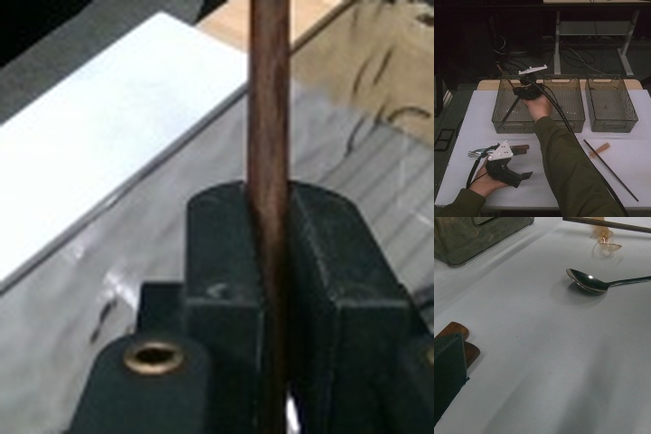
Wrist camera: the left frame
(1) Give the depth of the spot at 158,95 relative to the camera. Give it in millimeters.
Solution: 349
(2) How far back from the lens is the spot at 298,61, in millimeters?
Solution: 245
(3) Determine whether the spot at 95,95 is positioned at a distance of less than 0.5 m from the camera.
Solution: Yes.
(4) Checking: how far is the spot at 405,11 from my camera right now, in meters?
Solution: 0.280
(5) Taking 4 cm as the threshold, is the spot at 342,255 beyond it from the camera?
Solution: Yes.
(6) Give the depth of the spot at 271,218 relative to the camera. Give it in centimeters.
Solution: 9.4
